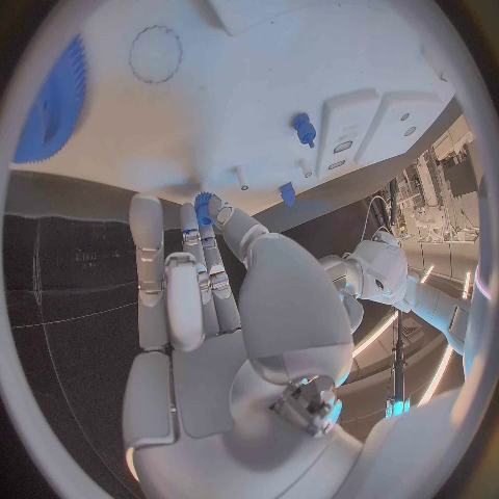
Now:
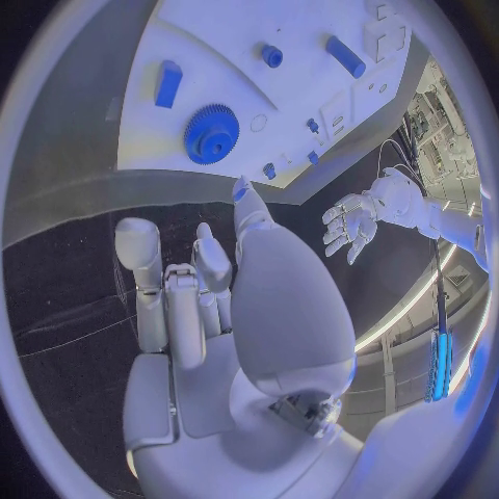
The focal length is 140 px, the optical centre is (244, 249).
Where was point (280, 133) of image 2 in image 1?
[227, 115]
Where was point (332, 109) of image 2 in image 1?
[347, 116]
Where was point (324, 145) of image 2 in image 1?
[308, 179]
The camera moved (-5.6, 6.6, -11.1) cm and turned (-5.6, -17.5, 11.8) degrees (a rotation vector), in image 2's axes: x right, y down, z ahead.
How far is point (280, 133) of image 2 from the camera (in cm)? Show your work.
Match in image 1: (227, 115)
Lens distortion: too large to triangulate
Estimated depth ≈ 17.7 cm
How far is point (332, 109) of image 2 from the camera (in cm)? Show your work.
Match in image 1: (347, 116)
Lens distortion: too large to triangulate
Estimated depth ≈ 15.1 cm
